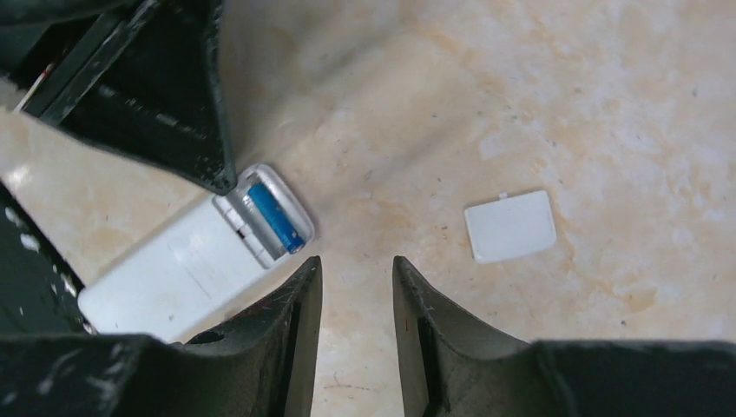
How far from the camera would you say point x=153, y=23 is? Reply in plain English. Relative to the camera, point x=153, y=23 sits at a depth of 128mm.
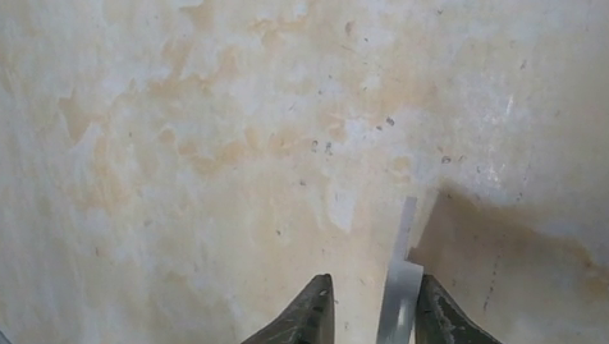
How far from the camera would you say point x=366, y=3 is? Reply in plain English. Relative to the camera, point x=366, y=3 sits at a depth of 164mm.
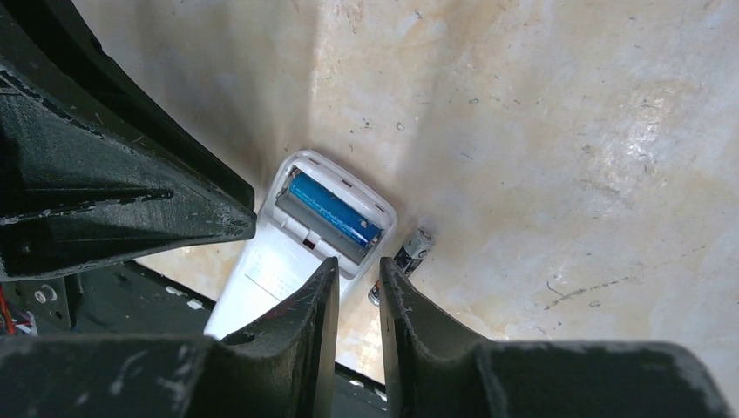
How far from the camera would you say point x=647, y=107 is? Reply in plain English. Relative to the camera, point x=647, y=107 sits at a depth of 117mm.
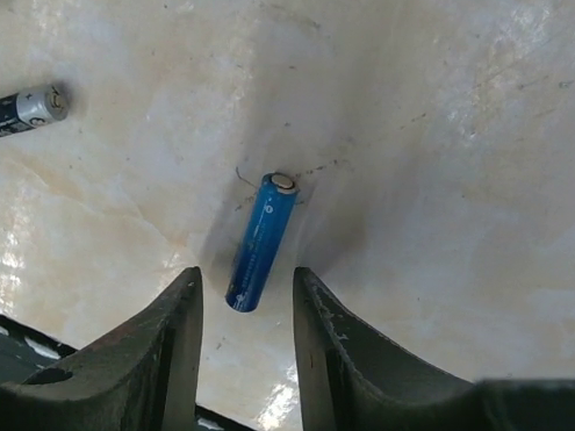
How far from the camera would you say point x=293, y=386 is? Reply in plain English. Relative to the camera, point x=293, y=386 sits at a depth of 173mm.
